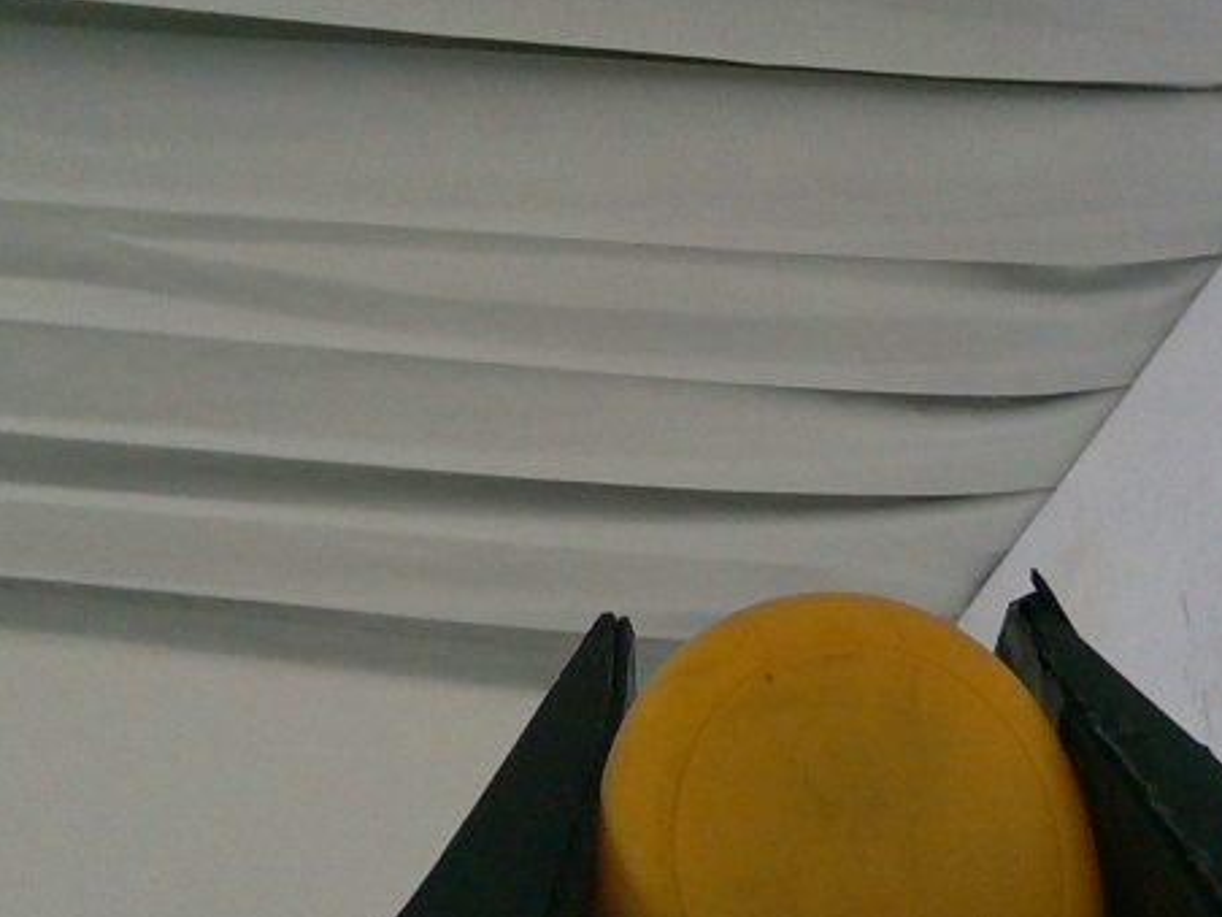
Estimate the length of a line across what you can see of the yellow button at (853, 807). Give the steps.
Real span ≈ 3.5 cm
Edges: (601, 807), (1082, 807)
Apparent span = 1082 - 601 = 481 px
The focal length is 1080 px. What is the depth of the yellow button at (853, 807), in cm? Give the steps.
Distance = focal length × real span / apparent span = 1080 × 3.5 / 481 = 7.9 cm
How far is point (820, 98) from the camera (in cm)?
40.8
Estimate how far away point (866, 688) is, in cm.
7.9
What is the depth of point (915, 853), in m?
0.074
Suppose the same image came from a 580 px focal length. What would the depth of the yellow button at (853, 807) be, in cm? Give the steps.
Distance = focal length × real span / apparent span = 580 × 3.5 / 481 = 4.2 cm
